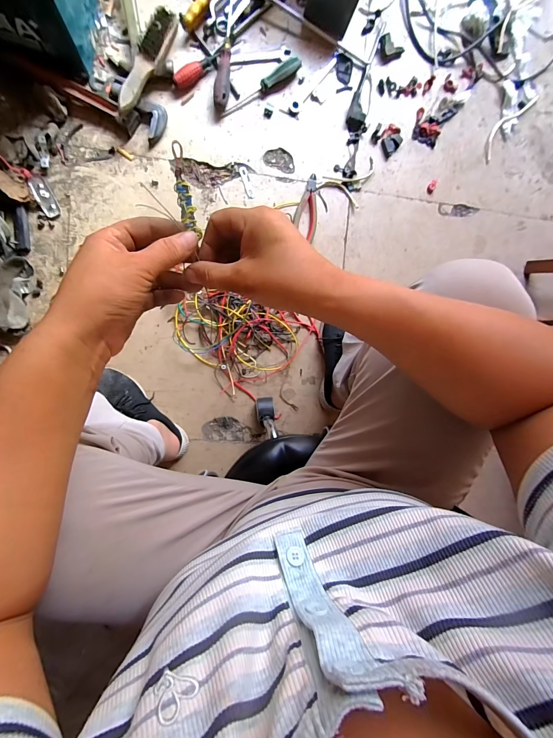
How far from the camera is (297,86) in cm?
68.8

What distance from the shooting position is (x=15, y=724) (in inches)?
5.60

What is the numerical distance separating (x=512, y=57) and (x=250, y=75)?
0.614 meters

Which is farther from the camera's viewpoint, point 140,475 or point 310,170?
point 310,170

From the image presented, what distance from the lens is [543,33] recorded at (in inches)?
30.42

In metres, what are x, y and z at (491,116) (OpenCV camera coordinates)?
(0.500, -0.588, 0.767)

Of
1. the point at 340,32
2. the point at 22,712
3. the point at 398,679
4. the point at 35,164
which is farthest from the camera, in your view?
the point at 340,32

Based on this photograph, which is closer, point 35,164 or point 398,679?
point 398,679

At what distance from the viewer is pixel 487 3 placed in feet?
2.407

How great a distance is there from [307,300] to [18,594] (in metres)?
0.284

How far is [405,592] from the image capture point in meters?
0.186

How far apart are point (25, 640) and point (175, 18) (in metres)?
0.982

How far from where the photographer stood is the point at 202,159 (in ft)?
2.171

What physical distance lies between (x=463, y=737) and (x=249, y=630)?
0.101 m

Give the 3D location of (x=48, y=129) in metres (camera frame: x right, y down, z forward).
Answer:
(-0.447, -0.466, 0.591)

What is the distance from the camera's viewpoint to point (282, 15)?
0.669 metres

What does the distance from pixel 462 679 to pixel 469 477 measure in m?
0.299

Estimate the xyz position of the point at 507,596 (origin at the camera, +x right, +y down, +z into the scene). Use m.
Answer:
(0.117, 0.117, 0.161)

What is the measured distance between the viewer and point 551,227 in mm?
816

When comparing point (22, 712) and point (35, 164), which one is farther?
point (35, 164)

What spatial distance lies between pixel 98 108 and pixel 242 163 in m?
0.296

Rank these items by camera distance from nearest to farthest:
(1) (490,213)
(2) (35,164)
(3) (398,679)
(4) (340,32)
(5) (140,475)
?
(3) (398,679), (5) (140,475), (2) (35,164), (4) (340,32), (1) (490,213)

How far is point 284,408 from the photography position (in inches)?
28.45
